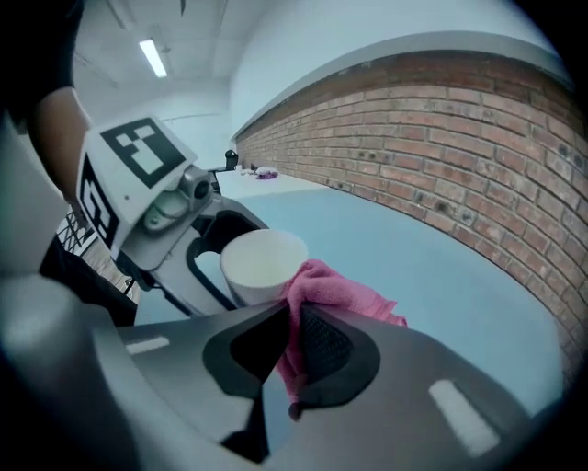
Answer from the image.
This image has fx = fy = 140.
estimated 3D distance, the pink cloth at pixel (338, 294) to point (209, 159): 4.046 m.
